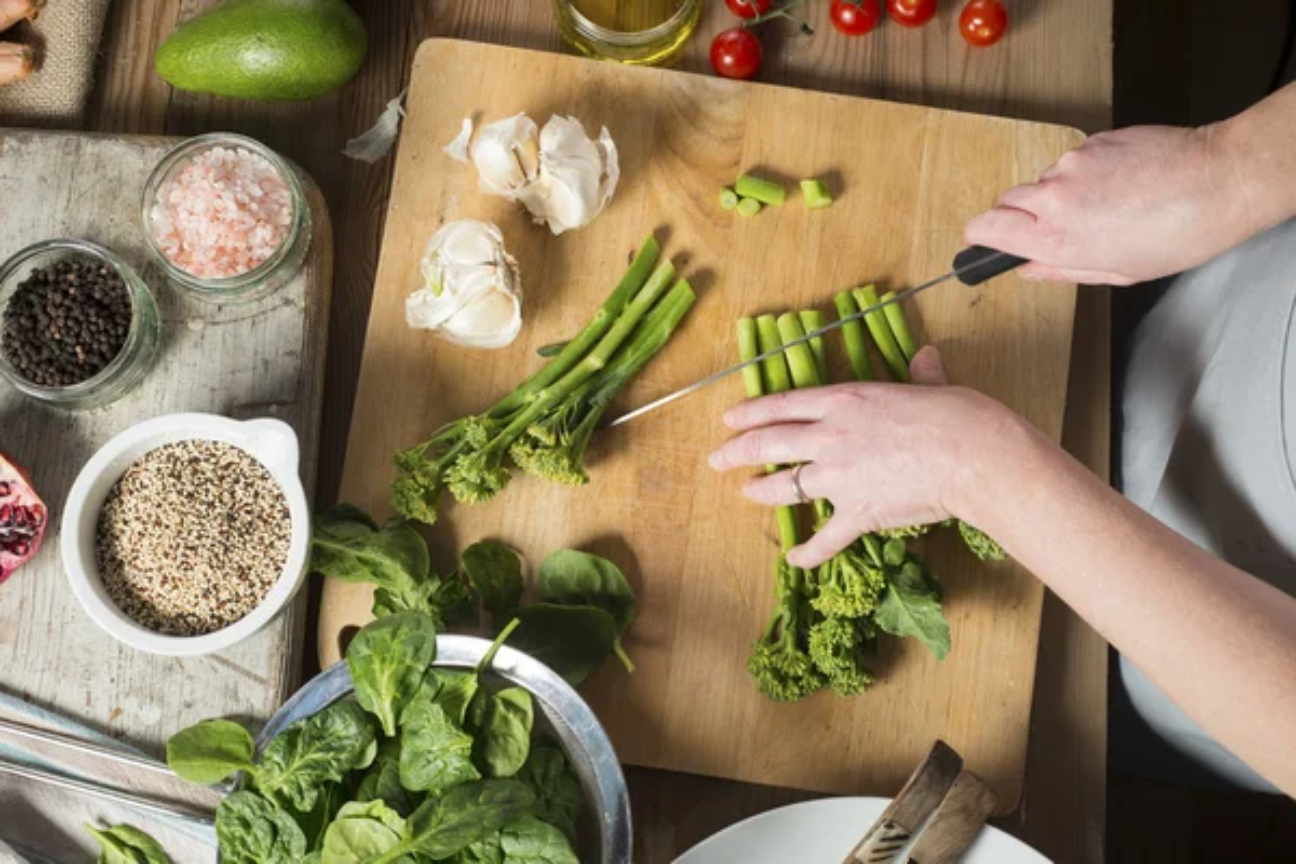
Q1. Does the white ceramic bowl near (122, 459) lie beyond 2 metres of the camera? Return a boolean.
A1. false

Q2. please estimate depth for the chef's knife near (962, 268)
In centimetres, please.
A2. The chef's knife near (962, 268) sits about 93.5 centimetres away.

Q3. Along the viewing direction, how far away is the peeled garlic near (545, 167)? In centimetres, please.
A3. It's 94.9 centimetres away.

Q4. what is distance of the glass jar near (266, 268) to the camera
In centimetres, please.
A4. Looks like 94.4 centimetres.

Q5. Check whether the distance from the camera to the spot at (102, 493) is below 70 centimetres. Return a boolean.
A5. false

